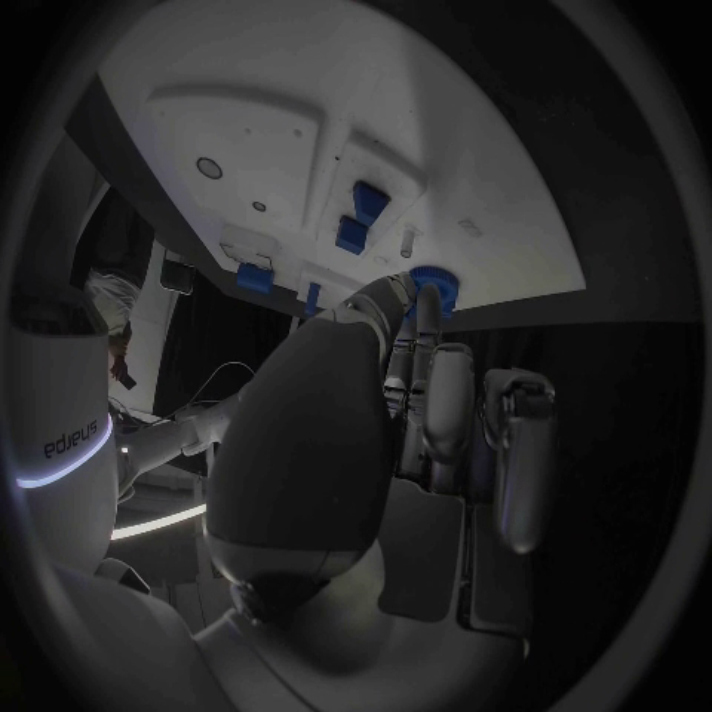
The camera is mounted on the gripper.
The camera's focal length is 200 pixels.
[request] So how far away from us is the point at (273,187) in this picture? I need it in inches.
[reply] 4.6 inches
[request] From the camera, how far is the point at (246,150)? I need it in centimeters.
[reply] 8.6 centimeters
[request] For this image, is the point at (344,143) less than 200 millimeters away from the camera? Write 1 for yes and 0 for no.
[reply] 1
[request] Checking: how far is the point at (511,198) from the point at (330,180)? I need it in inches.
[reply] 4.5 inches
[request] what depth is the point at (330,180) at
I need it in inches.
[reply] 4.6 inches
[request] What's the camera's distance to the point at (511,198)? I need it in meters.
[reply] 0.083 meters
